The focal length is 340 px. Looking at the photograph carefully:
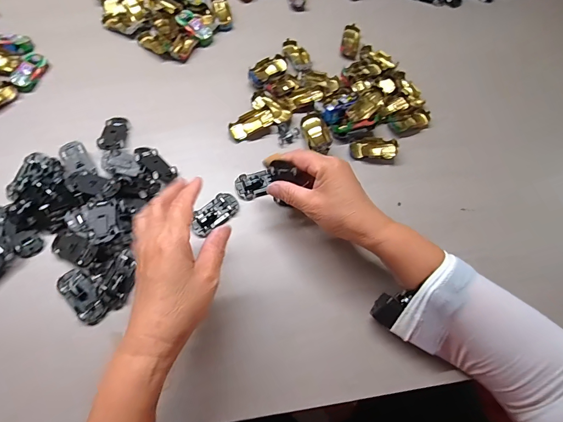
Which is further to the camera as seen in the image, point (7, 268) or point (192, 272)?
point (7, 268)

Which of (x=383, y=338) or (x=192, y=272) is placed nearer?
(x=192, y=272)

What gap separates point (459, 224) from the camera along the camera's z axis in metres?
0.681

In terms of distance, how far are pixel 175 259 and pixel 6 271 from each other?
0.253 meters

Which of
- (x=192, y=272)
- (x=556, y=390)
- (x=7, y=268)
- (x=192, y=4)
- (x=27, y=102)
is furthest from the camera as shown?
(x=192, y=4)

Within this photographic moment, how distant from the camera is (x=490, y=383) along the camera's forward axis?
0.332 meters

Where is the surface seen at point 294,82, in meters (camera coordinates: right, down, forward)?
(0.020, -0.194, 0.517)

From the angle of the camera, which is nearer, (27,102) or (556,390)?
(556,390)

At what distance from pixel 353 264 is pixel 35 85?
51.4 centimetres

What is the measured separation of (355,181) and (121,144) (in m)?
0.301

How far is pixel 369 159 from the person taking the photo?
1.544 feet

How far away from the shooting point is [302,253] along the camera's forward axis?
0.403m

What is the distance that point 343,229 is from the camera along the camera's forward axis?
1.110 ft

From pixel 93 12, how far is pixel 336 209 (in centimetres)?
52.3

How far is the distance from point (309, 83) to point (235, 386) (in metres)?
0.420

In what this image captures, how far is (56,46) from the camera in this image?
0.511 metres

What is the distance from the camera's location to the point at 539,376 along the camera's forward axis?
30.5cm

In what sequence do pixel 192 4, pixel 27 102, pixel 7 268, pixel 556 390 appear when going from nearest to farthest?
pixel 556 390, pixel 7 268, pixel 27 102, pixel 192 4

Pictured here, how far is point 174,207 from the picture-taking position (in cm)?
28.5

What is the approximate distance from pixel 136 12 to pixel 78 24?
0.092 m

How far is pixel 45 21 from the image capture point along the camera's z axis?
532mm

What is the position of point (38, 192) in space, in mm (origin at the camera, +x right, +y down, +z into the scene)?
(-281, -21, 376)

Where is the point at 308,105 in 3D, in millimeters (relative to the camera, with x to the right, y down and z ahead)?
(38, -151, 493)
